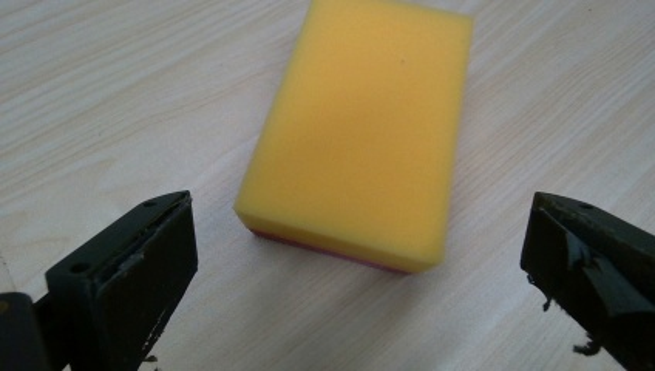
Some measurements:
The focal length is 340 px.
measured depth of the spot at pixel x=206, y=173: 15 centimeters.
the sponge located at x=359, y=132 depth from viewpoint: 12 centimeters.
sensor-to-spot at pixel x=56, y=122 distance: 16 centimeters.
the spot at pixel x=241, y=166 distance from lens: 15 centimeters.
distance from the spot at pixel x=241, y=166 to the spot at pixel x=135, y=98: 7 centimeters.
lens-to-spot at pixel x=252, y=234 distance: 14 centimeters.
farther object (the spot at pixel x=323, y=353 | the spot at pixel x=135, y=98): The spot at pixel x=135, y=98.
